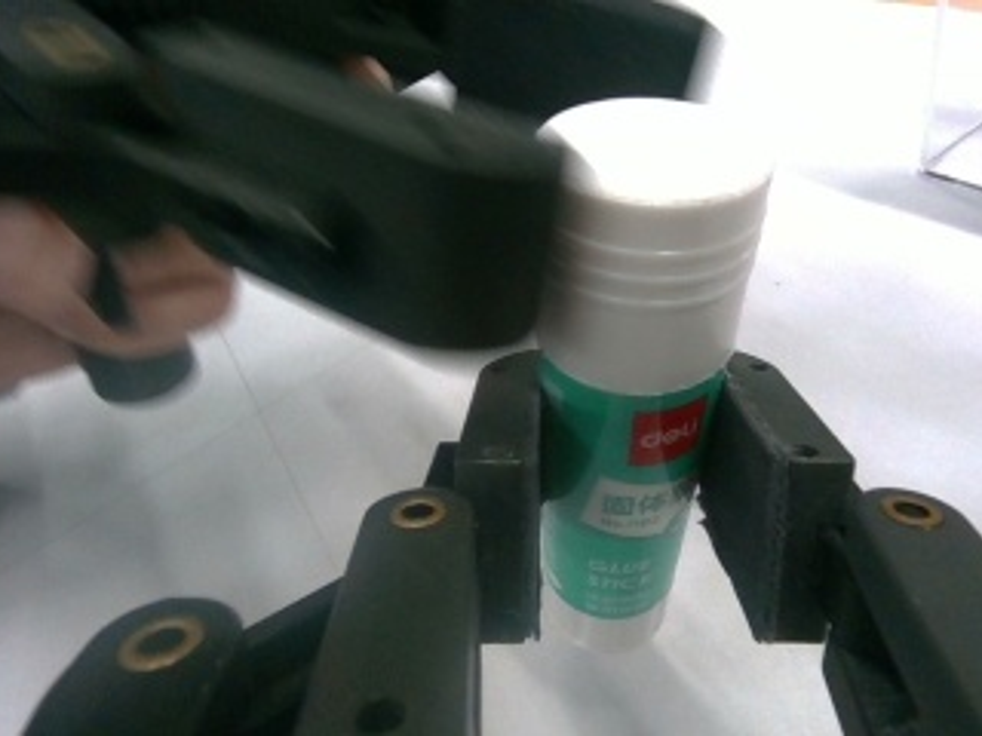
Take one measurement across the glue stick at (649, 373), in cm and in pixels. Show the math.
Real span ≈ 2.3 cm
Edge pixels: (540, 372), (721, 375)
Apparent span = sqrt((721 - 540)^2 + (375 - 372)^2) = 181 px
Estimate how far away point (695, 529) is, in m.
0.175
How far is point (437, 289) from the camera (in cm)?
6.9
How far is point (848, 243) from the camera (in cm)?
23.8
